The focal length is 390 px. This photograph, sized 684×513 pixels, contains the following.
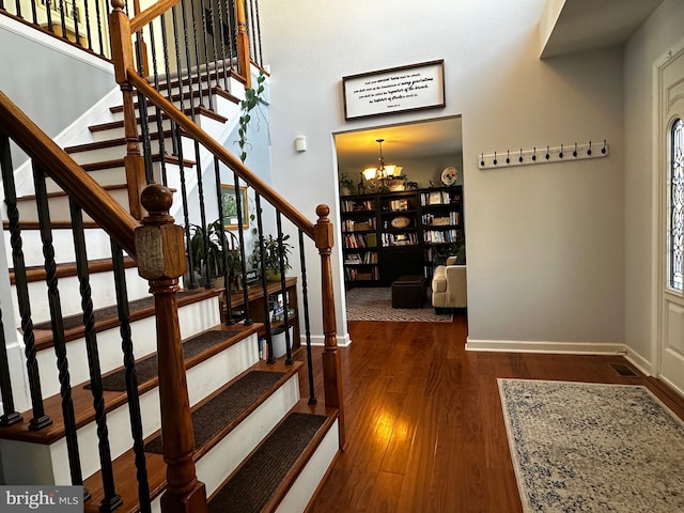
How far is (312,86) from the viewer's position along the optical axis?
3596 mm

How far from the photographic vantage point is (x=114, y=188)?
2264 mm

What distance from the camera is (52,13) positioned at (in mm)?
3570

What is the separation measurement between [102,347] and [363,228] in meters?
6.11

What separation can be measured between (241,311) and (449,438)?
1707 millimetres

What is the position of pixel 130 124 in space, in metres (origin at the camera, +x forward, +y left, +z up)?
(2.06, 1.12, 0.70)

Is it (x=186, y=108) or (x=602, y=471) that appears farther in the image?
(x=186, y=108)

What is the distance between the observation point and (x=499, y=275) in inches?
130

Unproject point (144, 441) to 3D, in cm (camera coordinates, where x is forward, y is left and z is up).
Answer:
(135, 68, -64)

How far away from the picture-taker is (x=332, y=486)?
1.73 meters

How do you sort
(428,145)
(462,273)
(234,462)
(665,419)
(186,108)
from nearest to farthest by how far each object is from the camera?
(234,462)
(665,419)
(186,108)
(462,273)
(428,145)

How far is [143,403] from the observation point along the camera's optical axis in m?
1.39

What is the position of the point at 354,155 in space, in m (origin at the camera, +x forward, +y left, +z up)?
(6.52, -0.20, 1.68)

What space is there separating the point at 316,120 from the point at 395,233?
13.0 feet

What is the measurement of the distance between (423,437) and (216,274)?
4.95 feet

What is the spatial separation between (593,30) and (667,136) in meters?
0.86

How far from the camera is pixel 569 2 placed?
2311mm

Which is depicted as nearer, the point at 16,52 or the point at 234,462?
the point at 234,462

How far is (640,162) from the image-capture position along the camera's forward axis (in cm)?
272

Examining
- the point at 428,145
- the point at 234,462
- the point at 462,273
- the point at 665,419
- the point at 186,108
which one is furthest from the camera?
the point at 428,145

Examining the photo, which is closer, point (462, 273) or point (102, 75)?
point (102, 75)

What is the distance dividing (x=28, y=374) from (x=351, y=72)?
3218mm

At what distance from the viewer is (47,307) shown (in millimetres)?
1514
